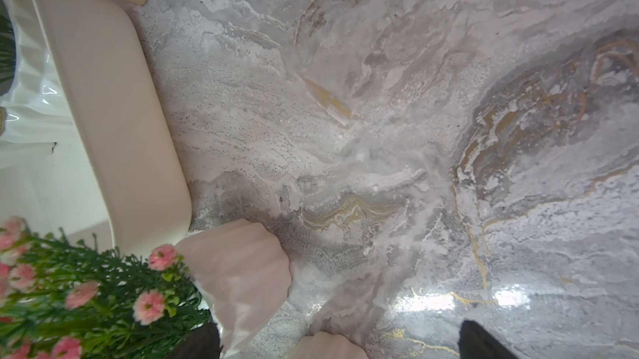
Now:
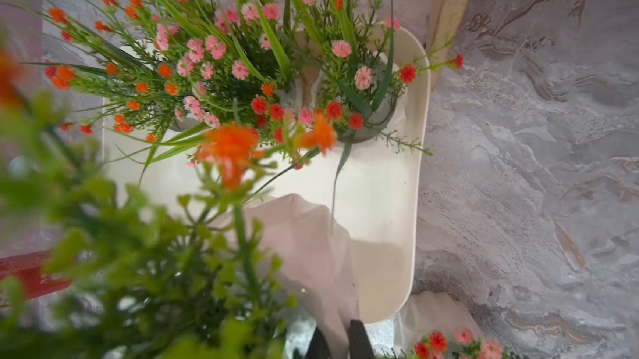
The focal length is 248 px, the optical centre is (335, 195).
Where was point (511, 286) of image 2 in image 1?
[294, 180]
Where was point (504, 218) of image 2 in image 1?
[257, 102]
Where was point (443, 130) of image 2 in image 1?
[173, 36]
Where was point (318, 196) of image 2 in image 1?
hidden
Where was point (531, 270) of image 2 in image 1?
[304, 151]
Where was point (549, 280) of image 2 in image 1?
[326, 154]
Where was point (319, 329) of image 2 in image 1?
moved
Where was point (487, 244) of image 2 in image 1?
[255, 143]
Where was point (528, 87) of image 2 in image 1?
out of view
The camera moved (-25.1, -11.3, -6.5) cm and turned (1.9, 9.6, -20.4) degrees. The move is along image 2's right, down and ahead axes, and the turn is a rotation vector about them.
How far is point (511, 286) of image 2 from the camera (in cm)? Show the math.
In image 1: (294, 180)
Lens distortion: small, but non-square pixels can throw off triangulation
Estimated depth ~ 26.6 cm
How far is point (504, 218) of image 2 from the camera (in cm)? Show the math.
In image 1: (257, 102)
Lens distortion: small
Without the rotation = (257, 102) rotated by (-1.9, -9.6, 20.4) degrees = (250, 76)
Disparity in x = 250 - 504 = -254 px
Pixels from centre = 250 - 335 = -85 px
Depth = (focal length * move right - pixels from centre * move ahead) / disparity = (248 * (-25.1) - (-85) * (-6.5)) / (-254) = (-6224.8 - 552.5) / (-254) = -6777.3 / (-254) = 26.7 cm
